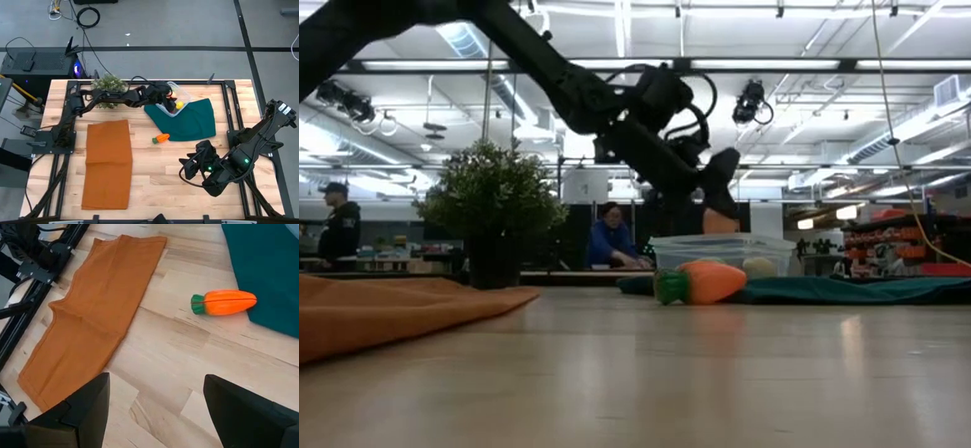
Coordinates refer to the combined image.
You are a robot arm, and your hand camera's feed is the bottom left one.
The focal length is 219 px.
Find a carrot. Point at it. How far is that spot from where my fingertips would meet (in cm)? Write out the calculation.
Where the fingertips would meet: at (155, 383), depth: about 10.9 cm
Carrot: at (226, 303), depth: about 31.4 cm
Ahead = object depth - fingertip depth = 31.4 - 10.9 = 20.5 cm
Right of the fingertips: about 12.3 cm
Down from the fingertips: about -8.1 cm
Straight-line distance = sqrt(ahead^2 + right^2 + down^2) = sqrt(20.5^2 + 12.3^2 + (-8.1)^2) = 25.2 cm
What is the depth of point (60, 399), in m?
0.451
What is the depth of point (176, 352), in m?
0.364
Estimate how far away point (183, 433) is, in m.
0.316
